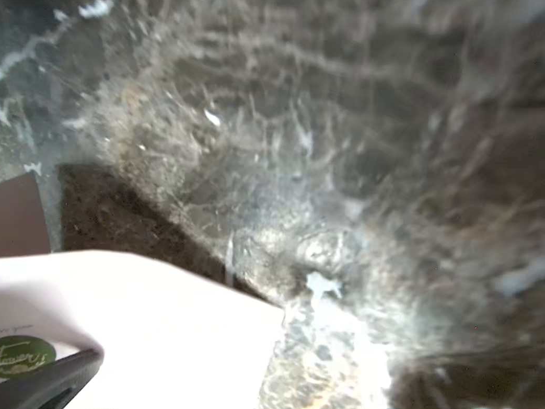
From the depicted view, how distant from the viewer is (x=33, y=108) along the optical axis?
0.156 metres

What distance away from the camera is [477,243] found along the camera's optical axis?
0.086 meters

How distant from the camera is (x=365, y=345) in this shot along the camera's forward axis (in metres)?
0.106

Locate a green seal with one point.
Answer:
(16, 358)

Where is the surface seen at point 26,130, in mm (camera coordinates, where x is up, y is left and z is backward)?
(35, 125, -164)

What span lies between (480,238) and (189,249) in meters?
0.090

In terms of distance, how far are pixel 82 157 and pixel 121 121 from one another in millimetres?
34

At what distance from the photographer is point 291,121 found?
0.325 feet

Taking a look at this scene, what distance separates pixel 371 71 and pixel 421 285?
50mm

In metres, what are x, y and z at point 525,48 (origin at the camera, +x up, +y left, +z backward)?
(0.027, -0.046, -0.075)

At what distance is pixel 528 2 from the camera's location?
0.073 meters

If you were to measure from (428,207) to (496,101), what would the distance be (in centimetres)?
2.4

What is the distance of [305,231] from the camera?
10.5 cm

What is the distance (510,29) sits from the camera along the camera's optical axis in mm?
75

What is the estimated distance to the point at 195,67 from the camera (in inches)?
4.28

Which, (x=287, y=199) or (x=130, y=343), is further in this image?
(x=130, y=343)

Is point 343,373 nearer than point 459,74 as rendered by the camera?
No

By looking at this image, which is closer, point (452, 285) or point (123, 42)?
point (452, 285)
